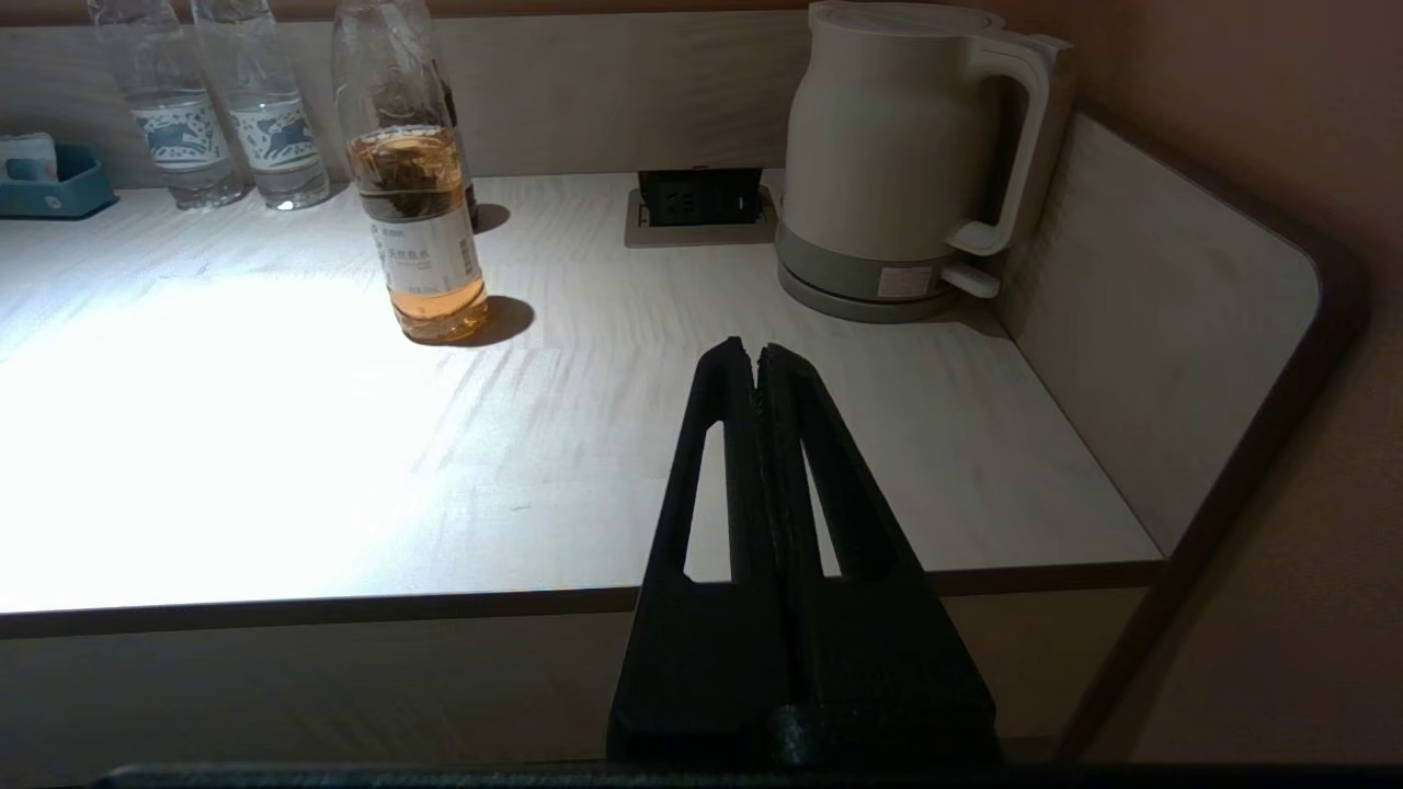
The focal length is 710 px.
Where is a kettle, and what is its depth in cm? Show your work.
Location: (893, 113)
Endpoints: (788, 142), (1046, 188)
Size in pixels = √((1046 − 788)² + (188 − 142)²) = 262 px
Actual size ≈ 16.8 cm
Depth = focal length × actual size ÷ size in pixels = 710 × 16.8 ÷ 262 = 45.5 cm
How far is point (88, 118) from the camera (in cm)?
68.1
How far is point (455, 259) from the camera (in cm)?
46.2
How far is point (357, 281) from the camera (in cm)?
56.0
